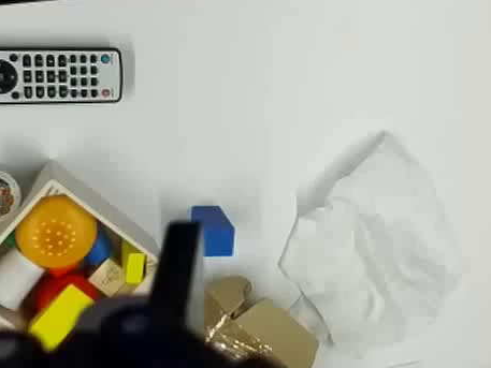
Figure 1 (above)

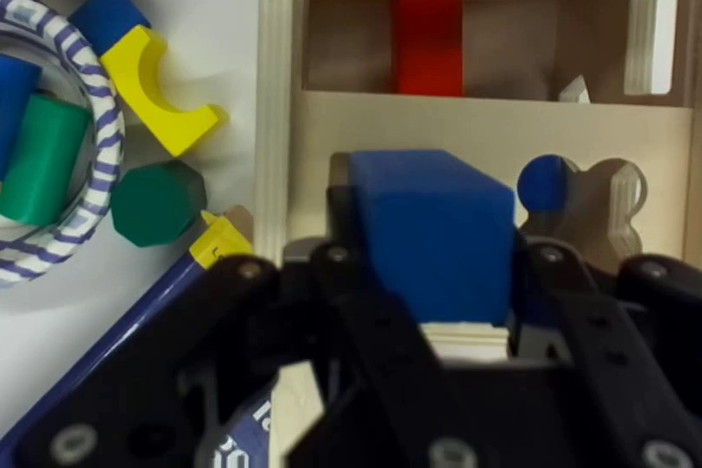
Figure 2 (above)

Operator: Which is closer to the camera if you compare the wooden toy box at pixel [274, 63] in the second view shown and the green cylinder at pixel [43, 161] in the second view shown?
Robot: the wooden toy box
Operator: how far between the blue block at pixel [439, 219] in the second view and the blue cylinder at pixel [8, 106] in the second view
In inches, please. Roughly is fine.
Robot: ~9 inches
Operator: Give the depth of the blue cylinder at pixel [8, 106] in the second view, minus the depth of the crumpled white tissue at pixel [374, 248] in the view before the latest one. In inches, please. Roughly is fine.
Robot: -21 inches
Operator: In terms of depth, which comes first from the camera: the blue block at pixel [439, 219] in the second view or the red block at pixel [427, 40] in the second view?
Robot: the blue block
